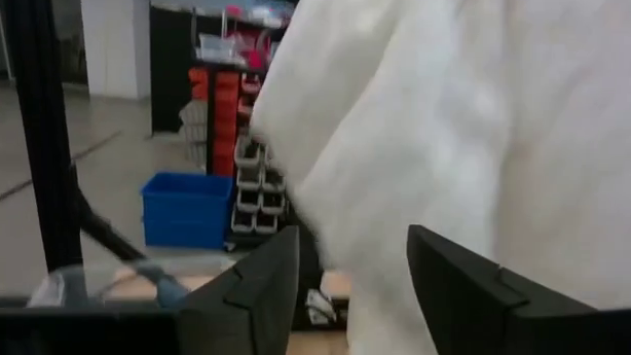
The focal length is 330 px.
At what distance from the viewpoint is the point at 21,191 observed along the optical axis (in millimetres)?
2587

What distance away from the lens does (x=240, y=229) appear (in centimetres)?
224.0

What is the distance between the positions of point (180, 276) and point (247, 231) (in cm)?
174.2

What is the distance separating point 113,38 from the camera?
4293 mm

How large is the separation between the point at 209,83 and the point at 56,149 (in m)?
2.083

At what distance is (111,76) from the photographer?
4416 mm

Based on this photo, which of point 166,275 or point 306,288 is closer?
point 166,275

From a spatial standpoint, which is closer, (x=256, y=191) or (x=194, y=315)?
(x=194, y=315)

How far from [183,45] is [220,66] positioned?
2.896 feet

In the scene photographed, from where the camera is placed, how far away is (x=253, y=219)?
2.239m

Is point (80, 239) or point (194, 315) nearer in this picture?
point (194, 315)

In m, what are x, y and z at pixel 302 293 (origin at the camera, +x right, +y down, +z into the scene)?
(-0.025, 0.230, 0.652)

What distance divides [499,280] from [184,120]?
2.732 metres

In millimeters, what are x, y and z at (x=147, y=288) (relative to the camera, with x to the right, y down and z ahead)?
(-279, 184, 548)

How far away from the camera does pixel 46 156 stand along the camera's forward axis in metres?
0.439

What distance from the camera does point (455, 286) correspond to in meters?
0.074

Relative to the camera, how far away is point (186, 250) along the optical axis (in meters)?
2.216

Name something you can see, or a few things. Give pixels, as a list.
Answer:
- white cloth (453,129)
